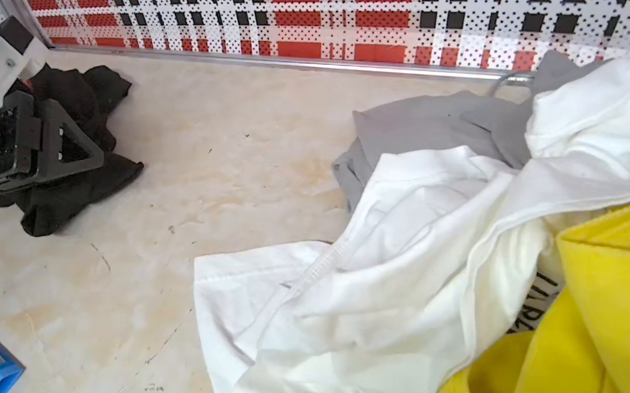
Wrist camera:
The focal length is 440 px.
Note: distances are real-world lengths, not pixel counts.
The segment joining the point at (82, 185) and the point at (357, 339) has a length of 12.7 in.
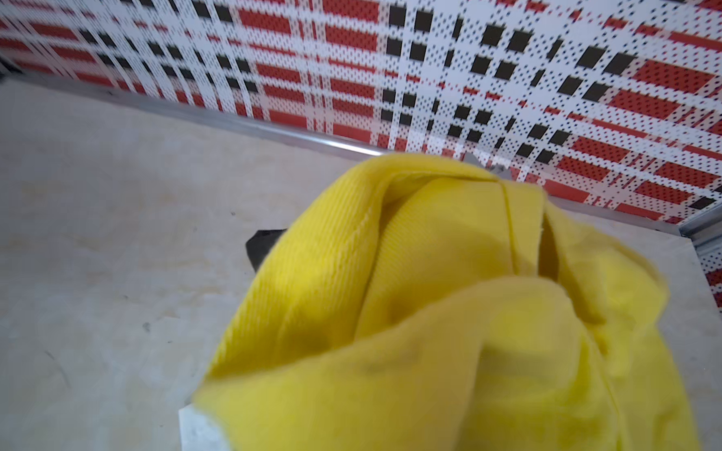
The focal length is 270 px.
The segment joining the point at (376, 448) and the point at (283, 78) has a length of 18.2 in.
